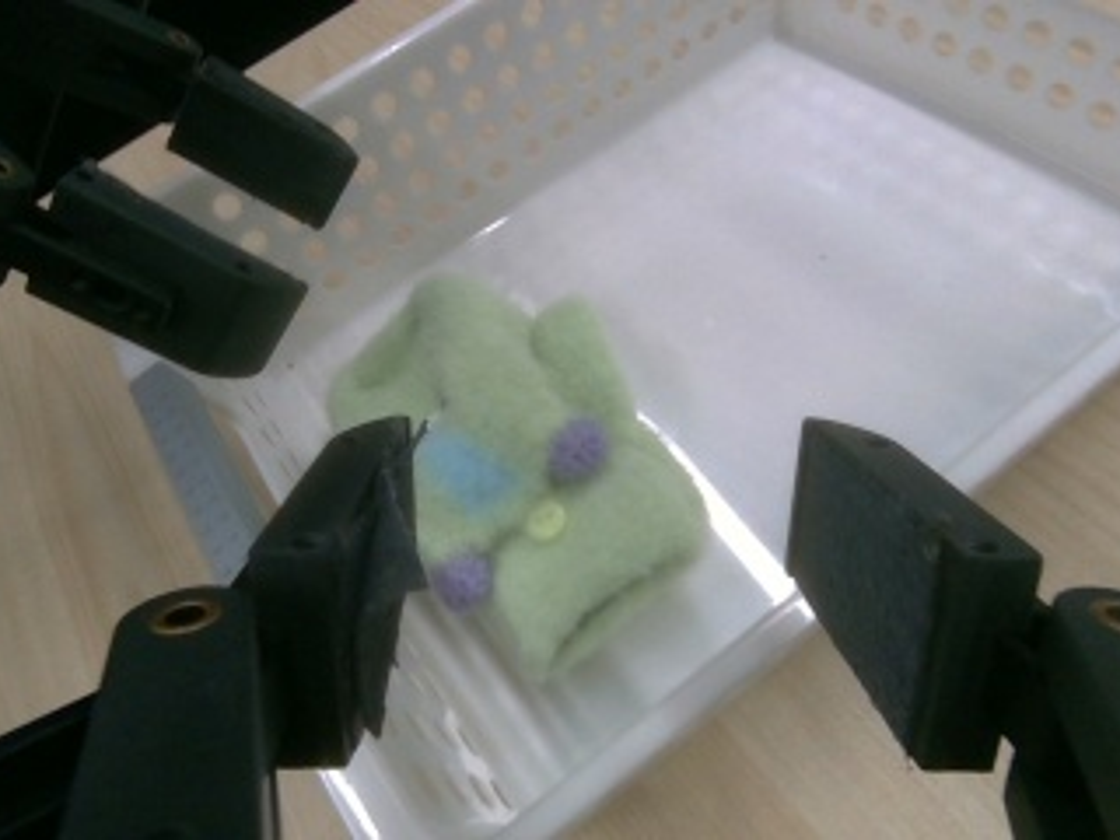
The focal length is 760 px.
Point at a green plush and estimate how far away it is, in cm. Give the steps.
Pixel: (558, 498)
Edges: (418, 292), (619, 624)
Apparent span = √((619 − 418)² + (624 − 292)²) = 388 px
Real span ≈ 10.7 cm
Depth = focal length × real span ÷ apparent span = 760 × 10.7 ÷ 388 = 21.0 cm
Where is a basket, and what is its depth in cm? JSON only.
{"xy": [887, 204], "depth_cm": 26.8}
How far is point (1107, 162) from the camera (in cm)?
24.5
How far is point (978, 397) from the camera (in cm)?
22.6
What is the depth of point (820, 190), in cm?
27.8
